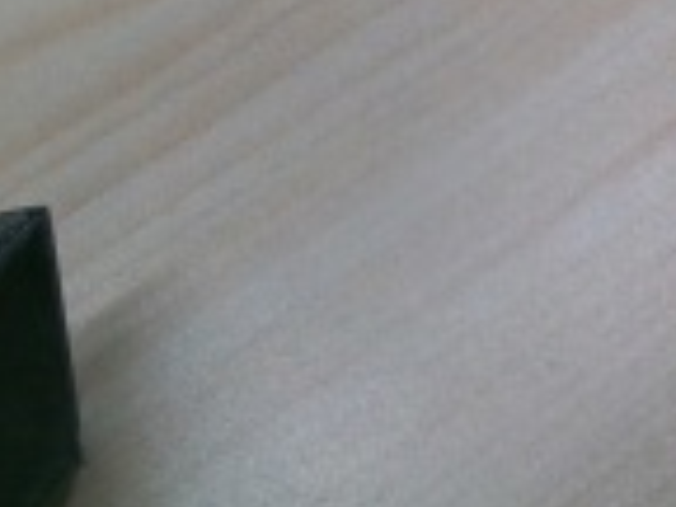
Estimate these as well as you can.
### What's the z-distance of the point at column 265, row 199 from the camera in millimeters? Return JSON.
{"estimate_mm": 113}

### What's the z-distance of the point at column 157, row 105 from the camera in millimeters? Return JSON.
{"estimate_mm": 119}

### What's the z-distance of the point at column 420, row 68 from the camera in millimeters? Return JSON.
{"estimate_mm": 118}

